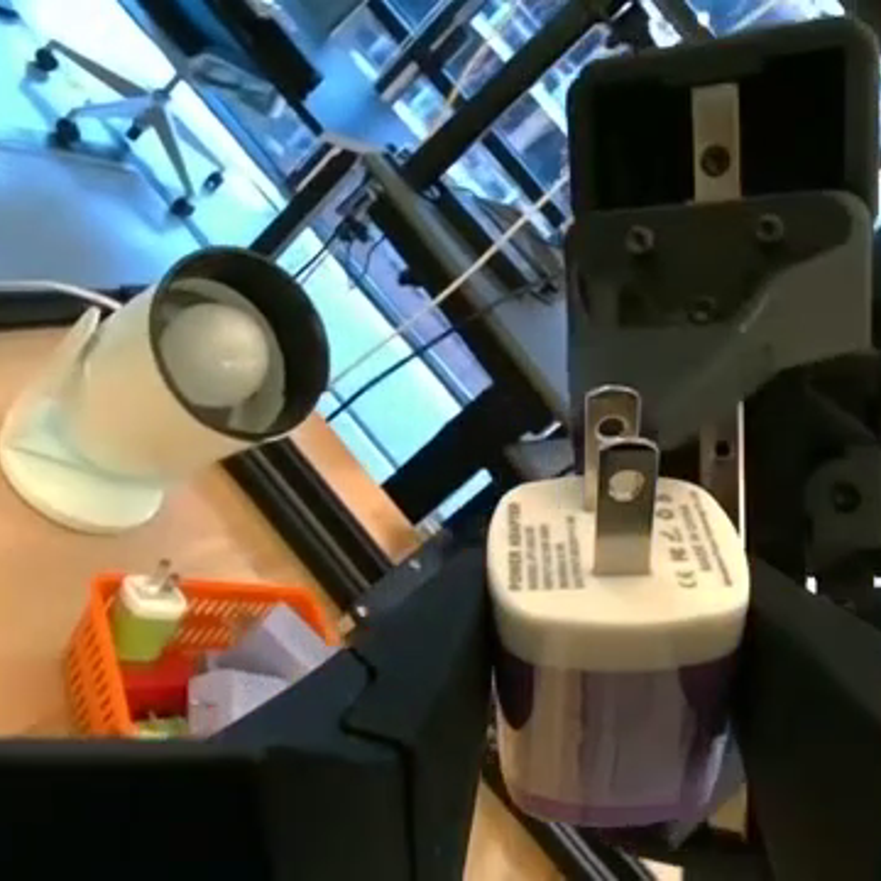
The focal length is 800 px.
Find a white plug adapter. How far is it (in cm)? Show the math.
Location: (615, 561)
Opposite edges: (617, 441), (617, 825)
Size in pixels = 825 − 441 = 384 px
True size ≈ 4.6 cm
Depth = focal length × true size / size in pixels = 800 × 4.6 / 384 = 9.6 cm
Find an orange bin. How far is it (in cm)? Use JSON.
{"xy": [231, 603], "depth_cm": 47.9}
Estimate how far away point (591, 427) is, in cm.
9.8
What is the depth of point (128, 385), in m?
0.416
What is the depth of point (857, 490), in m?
0.175
